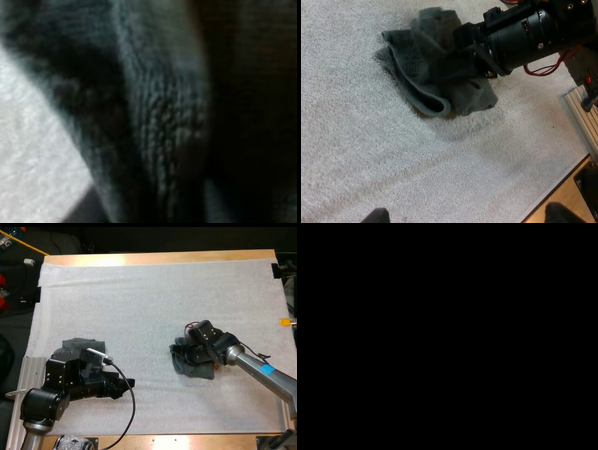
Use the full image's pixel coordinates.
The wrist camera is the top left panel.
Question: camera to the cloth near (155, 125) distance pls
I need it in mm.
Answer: Roughly 116 mm

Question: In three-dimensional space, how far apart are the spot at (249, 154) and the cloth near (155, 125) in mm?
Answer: Roughly 32 mm

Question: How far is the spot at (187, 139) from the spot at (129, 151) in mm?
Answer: Roughly 15 mm

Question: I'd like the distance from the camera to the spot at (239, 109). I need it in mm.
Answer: Roughly 125 mm

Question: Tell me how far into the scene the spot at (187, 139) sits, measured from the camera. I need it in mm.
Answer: Roughly 115 mm

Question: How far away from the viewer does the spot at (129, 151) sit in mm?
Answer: Roughly 117 mm

